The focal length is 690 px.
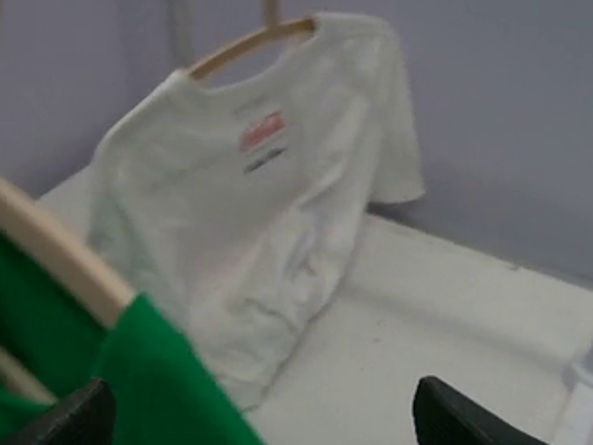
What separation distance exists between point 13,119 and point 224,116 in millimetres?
494

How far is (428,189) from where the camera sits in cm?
95.3

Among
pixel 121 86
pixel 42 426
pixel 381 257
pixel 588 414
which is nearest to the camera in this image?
pixel 42 426

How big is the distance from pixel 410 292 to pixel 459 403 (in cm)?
73.0

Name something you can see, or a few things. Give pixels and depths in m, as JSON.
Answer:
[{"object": "white shirt", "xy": [241, 189], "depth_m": 0.724}]

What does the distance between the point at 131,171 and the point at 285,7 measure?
1.390 feet

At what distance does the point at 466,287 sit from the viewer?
851mm

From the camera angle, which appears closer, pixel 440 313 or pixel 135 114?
pixel 135 114

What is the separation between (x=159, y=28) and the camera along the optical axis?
108.6 centimetres

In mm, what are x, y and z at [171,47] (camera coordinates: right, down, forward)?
(-135, -187, 756)

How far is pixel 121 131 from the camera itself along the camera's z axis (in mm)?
586

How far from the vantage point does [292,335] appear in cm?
73.3

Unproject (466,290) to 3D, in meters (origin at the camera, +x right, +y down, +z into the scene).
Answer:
(0.208, 0.084, 0.845)

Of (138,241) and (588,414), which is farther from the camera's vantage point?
(588,414)

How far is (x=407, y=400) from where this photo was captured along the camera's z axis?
2.337ft

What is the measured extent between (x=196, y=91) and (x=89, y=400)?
52.2 cm

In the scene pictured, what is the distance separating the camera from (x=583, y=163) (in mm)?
815

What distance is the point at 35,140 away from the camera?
3.463ft
